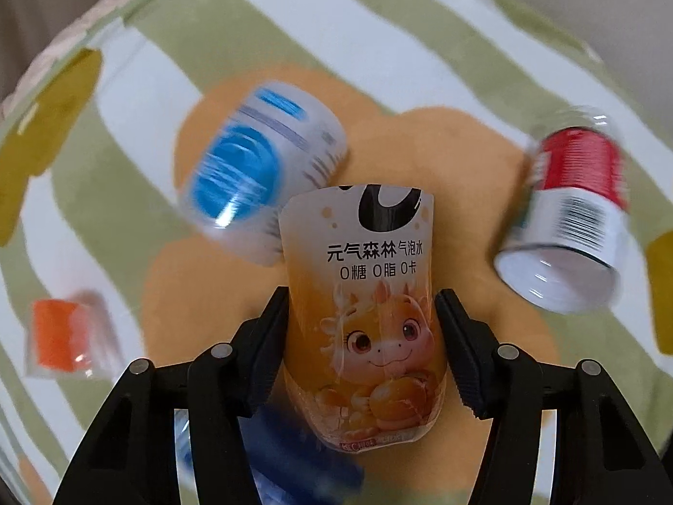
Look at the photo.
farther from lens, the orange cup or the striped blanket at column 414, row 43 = striped blanket
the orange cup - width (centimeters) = 4.6
